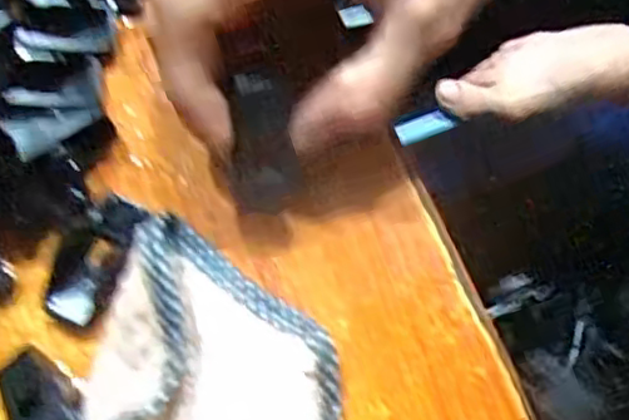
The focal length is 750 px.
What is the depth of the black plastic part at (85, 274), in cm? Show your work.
Edges: (102, 235), (67, 326)
True size: about 3.0 cm
Apparent size = sqrt((102 - 67)^2 + (326 - 235)^2) = 97 px
Depth = focal length * true size / apparent size = 750 * 3.0 / 97 = 23.2 cm
